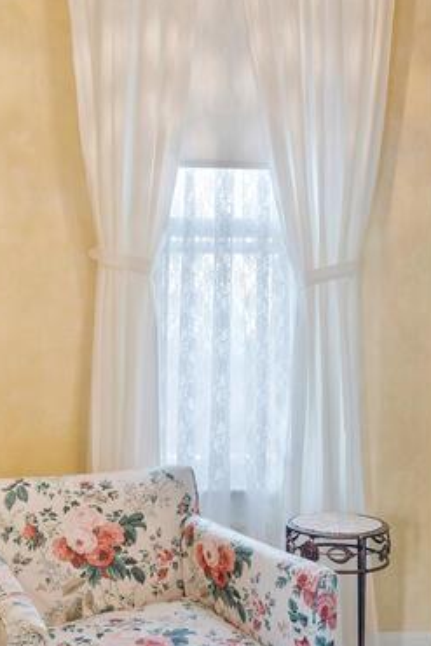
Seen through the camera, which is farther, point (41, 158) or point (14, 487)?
point (41, 158)

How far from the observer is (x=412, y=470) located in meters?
2.87

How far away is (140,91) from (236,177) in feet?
1.41

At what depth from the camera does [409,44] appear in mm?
2935

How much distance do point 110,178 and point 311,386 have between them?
970mm

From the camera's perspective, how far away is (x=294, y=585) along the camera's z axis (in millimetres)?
1818

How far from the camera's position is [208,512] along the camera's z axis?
9.13 feet

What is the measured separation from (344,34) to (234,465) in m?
1.54

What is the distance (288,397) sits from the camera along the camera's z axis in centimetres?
277

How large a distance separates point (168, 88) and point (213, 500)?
1.41 metres

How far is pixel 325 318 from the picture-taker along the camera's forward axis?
2757 millimetres

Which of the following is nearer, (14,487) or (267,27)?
(14,487)

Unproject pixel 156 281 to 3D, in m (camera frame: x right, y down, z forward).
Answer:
(-0.20, -0.14, 2.80)

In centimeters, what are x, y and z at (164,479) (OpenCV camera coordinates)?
(-15, 47, 240)

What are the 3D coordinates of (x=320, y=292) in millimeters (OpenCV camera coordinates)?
(361, -103, 2771)

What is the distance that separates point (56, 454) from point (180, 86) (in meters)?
1.32

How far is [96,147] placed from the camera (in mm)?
2723

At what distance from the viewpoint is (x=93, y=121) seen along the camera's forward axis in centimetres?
273

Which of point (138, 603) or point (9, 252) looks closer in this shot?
point (138, 603)

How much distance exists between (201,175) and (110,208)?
357 mm

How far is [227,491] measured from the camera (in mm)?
2786
